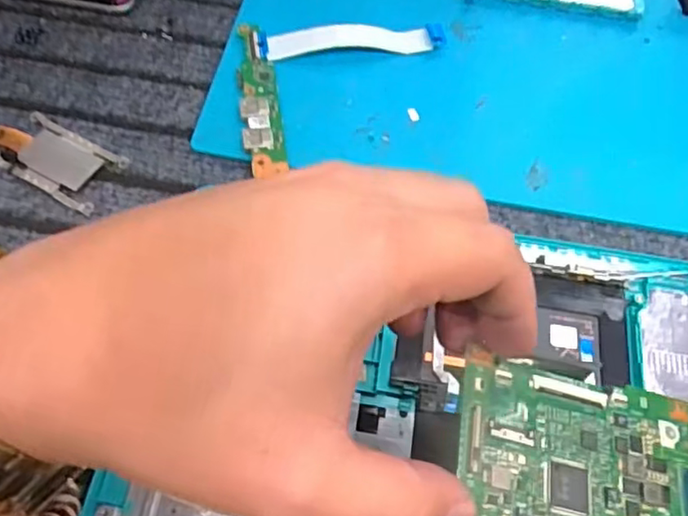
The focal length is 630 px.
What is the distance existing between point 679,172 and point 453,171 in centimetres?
12.8

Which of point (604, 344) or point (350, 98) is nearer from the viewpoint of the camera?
point (604, 344)

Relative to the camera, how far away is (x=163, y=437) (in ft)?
0.476

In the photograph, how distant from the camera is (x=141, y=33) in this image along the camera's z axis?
1.232ft

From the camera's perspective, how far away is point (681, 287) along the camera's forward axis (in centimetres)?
30.3

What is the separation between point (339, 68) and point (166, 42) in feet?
0.342

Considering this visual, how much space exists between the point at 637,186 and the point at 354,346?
0.817 ft

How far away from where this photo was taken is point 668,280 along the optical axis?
1.001ft

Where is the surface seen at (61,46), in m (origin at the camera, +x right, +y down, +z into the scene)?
(-0.164, -0.122, 0.367)

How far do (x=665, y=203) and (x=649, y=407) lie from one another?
15.2 cm

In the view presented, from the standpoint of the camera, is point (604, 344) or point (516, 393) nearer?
point (516, 393)

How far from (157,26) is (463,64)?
0.603 ft

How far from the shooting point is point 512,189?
0.330 metres

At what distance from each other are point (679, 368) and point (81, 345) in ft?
0.834

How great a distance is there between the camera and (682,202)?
0.339m

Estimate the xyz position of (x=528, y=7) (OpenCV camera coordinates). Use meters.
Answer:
(0.117, -0.158, 0.400)

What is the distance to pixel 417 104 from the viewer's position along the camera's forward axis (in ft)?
1.168

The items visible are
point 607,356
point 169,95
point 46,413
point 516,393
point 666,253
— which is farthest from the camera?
point 169,95

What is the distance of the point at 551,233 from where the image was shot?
0.321 meters

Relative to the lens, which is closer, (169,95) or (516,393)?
(516,393)

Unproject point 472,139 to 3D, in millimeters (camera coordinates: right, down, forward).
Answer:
(70, -65, 346)

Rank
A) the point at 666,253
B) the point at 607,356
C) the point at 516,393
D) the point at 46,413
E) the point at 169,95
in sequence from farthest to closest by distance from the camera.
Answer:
the point at 169,95 > the point at 666,253 > the point at 607,356 > the point at 516,393 > the point at 46,413

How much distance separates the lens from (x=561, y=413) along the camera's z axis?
21.5cm
